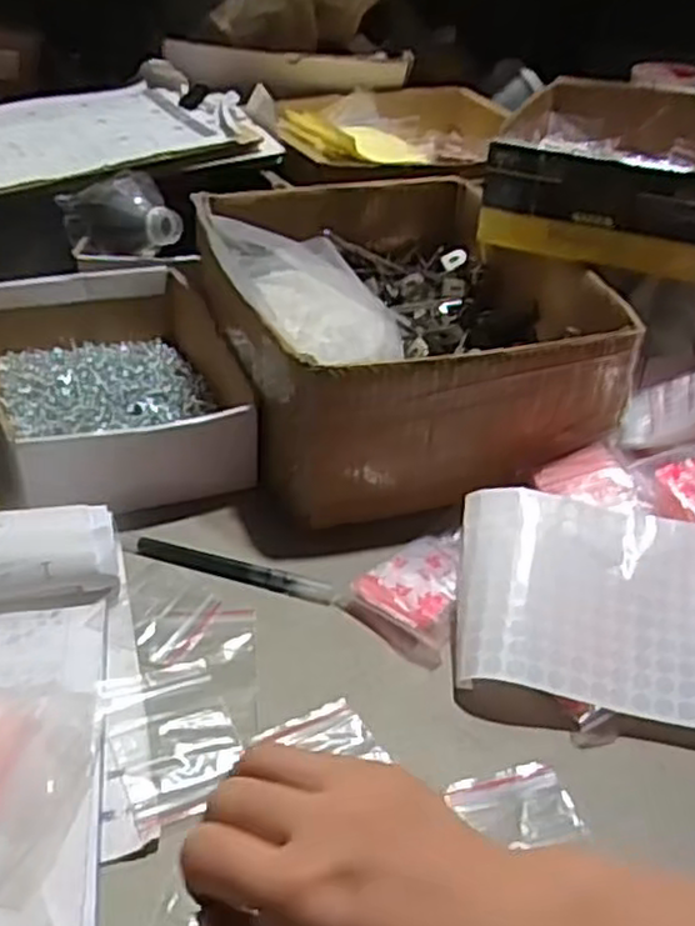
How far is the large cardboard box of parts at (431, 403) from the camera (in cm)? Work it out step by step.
Edge pixels: (217, 329), (645, 329)
Actual size ≈ 33.4 cm
Apparent size = 645 - 217 = 428 px
Focal length ≈ 840 px
Depth = focal length · actual size / apparent size = 840 · 33.4 / 428 = 65.6 cm
